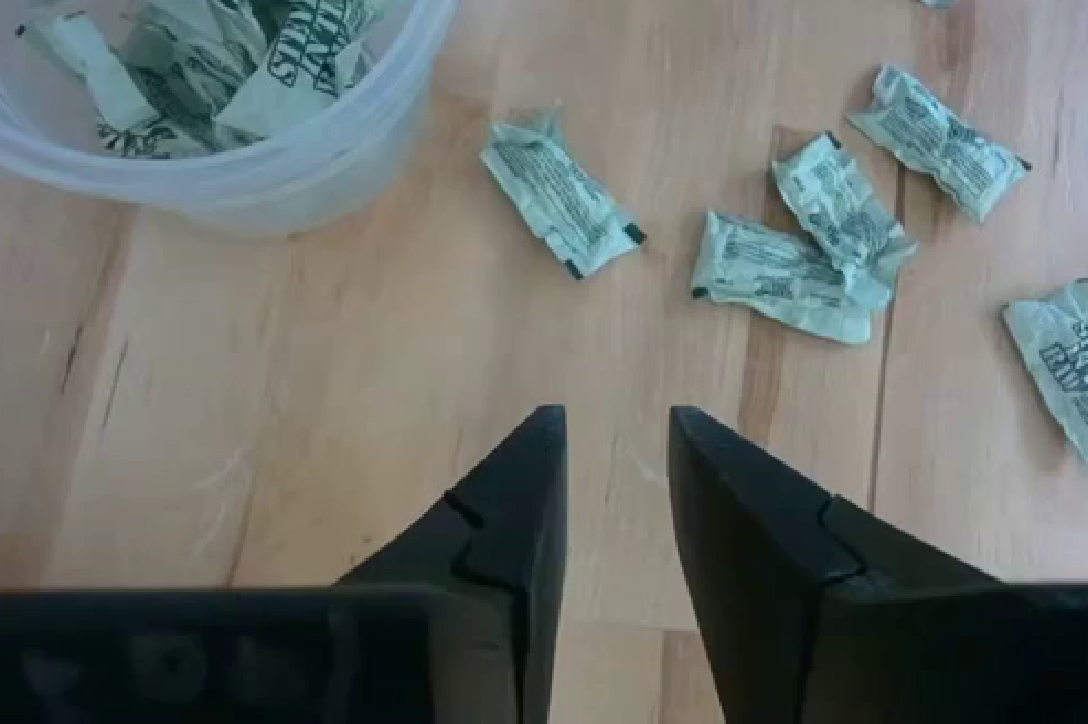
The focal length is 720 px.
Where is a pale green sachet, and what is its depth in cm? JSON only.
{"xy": [826, 190], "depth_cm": 22.0}
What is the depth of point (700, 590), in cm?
9.2
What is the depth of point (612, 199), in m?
0.215
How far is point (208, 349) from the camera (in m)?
0.194
